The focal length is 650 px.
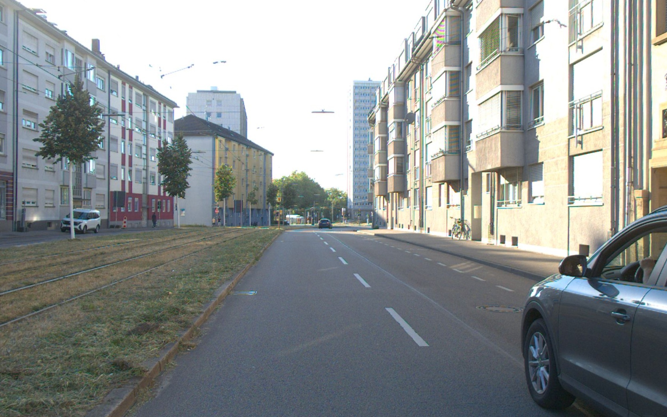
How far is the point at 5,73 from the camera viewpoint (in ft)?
146

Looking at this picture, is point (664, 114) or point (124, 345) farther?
point (664, 114)

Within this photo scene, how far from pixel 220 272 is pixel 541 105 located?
13921mm

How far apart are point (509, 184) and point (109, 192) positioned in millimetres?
48928

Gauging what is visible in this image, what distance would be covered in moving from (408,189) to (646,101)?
35.1 metres

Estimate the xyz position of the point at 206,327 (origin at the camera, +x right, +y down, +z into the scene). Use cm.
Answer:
(-169, 151, 859)

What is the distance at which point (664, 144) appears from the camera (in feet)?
50.0

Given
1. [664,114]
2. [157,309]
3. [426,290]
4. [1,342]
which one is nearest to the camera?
[1,342]

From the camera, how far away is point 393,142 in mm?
52916

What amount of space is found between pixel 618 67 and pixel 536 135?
6088mm

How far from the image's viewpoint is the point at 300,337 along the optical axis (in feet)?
26.2

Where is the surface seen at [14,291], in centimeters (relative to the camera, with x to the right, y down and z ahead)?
(-580, 143, 1168)

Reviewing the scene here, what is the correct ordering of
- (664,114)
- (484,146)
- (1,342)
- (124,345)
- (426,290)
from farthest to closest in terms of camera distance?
(484,146)
(664,114)
(426,290)
(1,342)
(124,345)

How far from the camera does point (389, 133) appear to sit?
56.1 meters

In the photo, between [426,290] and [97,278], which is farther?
[97,278]

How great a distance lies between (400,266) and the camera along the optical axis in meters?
18.4

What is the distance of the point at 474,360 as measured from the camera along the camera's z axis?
677 centimetres

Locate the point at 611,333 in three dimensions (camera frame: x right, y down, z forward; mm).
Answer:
(1721, 736, 4017)

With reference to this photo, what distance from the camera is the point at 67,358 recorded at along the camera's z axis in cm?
615

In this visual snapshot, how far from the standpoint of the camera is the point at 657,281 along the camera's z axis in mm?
4278

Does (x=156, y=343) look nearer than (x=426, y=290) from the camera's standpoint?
Yes

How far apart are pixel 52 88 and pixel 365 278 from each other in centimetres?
4541

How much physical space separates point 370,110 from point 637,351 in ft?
236
